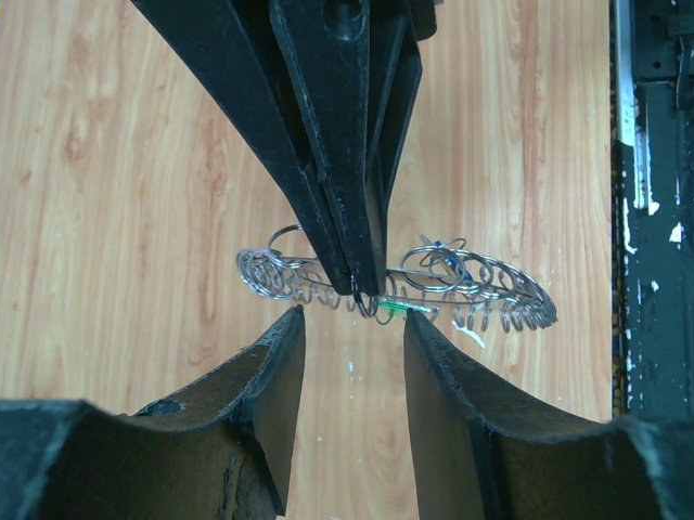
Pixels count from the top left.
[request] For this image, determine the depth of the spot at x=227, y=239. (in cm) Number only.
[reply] 46.9
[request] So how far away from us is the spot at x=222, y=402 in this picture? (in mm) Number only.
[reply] 78
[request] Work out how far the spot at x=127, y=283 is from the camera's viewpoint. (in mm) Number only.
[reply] 495
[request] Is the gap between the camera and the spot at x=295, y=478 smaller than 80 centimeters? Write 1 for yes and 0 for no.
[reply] 1
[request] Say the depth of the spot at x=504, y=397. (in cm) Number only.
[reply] 8.3
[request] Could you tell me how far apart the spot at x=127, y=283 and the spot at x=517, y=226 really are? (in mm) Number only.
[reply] 392
